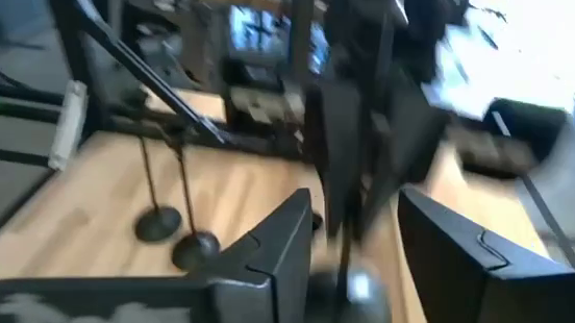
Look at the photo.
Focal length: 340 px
<question>how to center the jaws on the tall black holder near (198, 246)? left or right, up or down, how much
A. right 0.20 metres / up 0.25 metres B. right 0.20 metres / down 0.25 metres C. left 0.20 metres / down 0.25 metres D. left 0.20 metres / up 0.25 metres</question>
<answer>C</answer>
<question>How far must the end effector move forward until its tips are level with the tall black holder near (198, 246)?
A. 0.17 metres B. 0.31 metres</question>
<answer>B</answer>
